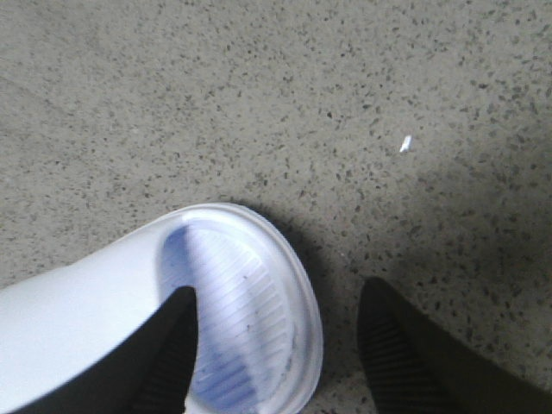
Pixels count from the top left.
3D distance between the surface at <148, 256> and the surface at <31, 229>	142 millimetres
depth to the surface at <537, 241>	141 millimetres
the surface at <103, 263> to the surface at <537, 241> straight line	159 millimetres
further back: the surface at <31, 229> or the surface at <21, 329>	the surface at <31, 229>
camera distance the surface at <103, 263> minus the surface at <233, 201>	-31 millimetres
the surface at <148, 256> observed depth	164 millimetres
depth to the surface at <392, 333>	88 millimetres
